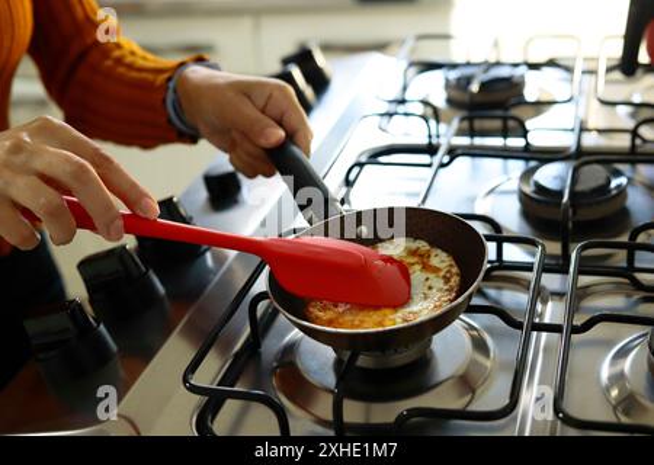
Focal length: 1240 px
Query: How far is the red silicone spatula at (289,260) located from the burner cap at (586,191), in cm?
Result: 24.2 cm
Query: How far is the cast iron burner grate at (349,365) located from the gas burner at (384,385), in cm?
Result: 3.4 cm
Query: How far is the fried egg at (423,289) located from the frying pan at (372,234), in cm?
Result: 6.7 cm
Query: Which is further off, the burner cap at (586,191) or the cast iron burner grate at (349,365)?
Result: the burner cap
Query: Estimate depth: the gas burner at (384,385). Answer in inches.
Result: 30.9 in
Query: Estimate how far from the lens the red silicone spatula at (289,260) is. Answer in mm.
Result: 803 mm
